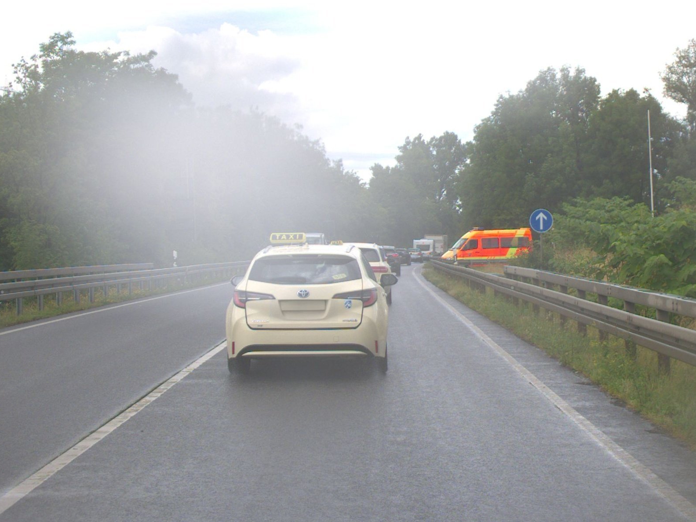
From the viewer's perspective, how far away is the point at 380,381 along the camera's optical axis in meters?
15.8

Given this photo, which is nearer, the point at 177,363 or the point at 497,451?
the point at 497,451

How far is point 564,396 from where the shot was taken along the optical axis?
571 inches

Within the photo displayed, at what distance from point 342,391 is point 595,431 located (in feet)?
12.8

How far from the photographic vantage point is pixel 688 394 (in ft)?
45.3

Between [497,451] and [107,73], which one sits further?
[107,73]

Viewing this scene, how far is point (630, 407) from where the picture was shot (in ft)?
44.6

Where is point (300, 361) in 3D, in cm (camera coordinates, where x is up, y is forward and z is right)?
(-102, 1551, -49)

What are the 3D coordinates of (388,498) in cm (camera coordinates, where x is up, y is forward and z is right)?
(-138, 879, 24)

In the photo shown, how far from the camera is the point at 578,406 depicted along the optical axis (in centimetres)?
1363

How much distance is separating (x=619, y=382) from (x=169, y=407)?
470 cm

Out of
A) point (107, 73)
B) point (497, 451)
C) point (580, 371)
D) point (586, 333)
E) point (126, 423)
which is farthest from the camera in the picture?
point (107, 73)

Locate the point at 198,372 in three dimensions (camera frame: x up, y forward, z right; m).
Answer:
(-1.25, 17.01, -1.69)

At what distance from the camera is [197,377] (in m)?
16.5

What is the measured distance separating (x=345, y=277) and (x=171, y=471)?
5934 mm

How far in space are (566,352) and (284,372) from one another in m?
4.97

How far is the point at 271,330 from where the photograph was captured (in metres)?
15.4

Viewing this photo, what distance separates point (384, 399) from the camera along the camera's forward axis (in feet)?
51.1

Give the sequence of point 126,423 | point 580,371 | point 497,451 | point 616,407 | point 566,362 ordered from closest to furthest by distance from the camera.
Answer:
point 497,451 → point 126,423 → point 616,407 → point 580,371 → point 566,362

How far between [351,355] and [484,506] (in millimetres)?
6969

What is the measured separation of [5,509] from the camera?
8.39 meters

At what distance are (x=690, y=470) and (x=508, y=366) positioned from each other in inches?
306

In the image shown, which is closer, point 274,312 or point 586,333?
point 274,312
